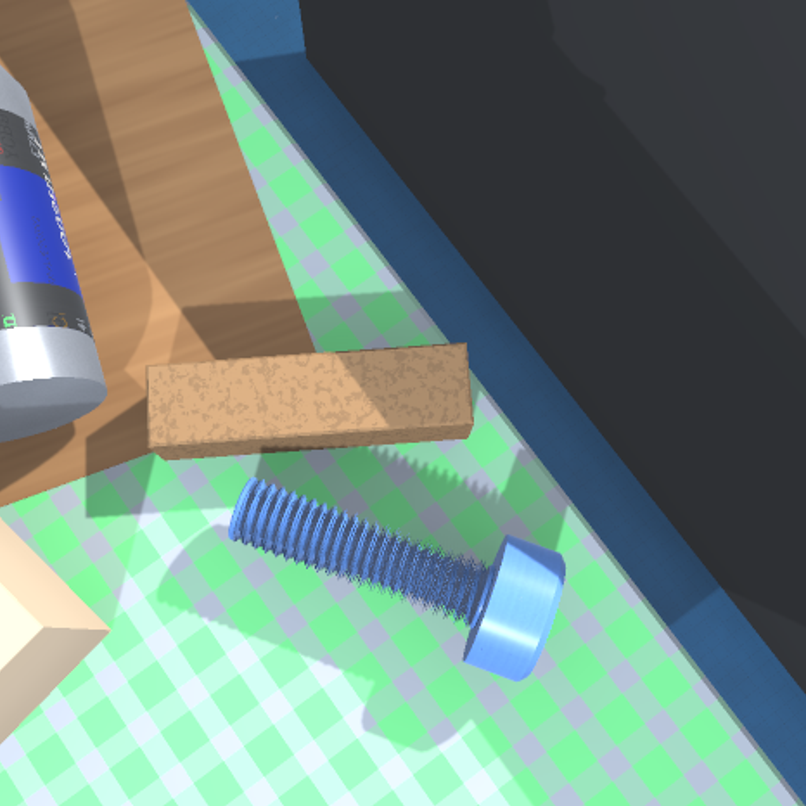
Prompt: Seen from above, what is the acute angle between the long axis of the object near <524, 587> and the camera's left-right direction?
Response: 20°.

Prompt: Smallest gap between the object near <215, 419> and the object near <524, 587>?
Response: 0.010 m.

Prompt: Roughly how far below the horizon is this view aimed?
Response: 77°.

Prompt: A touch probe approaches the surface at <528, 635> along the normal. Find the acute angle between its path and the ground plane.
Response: 69°.

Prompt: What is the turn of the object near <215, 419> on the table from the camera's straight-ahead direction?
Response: 82°.

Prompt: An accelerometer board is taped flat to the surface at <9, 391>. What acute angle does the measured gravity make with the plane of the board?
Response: 1°.

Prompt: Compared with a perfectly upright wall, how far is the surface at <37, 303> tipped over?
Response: 45°.

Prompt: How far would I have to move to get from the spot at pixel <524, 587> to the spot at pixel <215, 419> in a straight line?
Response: 0.099 m.

